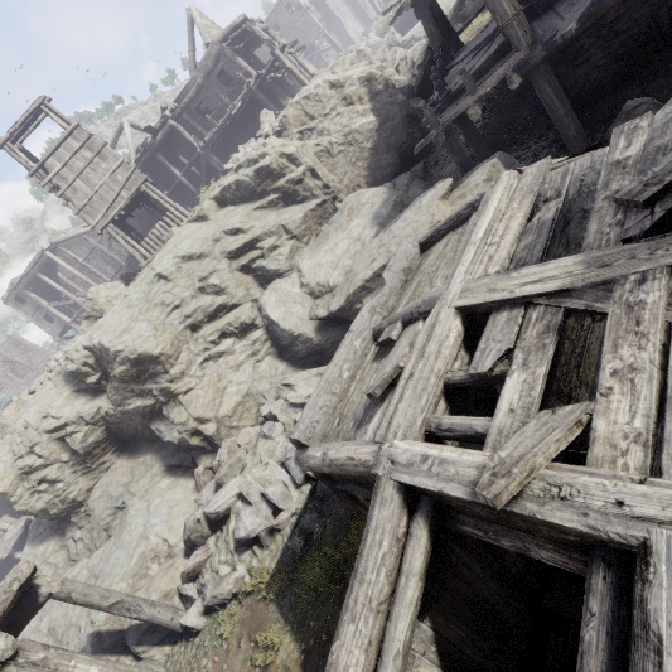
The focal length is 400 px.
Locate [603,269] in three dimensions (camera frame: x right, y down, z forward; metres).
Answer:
(2.35, -0.59, 3.69)

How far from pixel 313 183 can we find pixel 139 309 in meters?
8.29

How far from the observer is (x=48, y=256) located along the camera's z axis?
114 feet

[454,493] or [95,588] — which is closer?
[454,493]

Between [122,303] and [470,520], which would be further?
[122,303]

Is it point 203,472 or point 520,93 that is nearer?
point 203,472

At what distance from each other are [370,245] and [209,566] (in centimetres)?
981

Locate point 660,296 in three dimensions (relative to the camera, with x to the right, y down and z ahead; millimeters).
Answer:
(2400, -295, 3132)

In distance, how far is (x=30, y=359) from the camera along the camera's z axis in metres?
46.2

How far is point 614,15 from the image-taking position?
33.1 feet

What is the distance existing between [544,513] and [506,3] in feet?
34.7

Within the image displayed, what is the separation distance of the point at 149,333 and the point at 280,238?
5709 mm

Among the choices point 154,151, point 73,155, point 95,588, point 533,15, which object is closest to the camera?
point 95,588

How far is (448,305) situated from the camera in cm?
497

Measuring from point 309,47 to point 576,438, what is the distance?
60228mm

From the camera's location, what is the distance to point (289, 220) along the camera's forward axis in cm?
1513

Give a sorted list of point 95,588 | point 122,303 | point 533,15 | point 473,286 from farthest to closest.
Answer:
point 122,303, point 533,15, point 95,588, point 473,286

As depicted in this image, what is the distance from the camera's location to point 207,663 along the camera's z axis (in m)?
8.86

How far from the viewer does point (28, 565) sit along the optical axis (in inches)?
325

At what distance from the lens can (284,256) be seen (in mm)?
14517

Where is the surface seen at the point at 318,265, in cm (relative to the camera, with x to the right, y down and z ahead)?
(-63, -241, 1365)

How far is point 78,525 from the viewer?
15335mm

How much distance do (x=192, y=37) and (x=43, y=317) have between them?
28270 millimetres
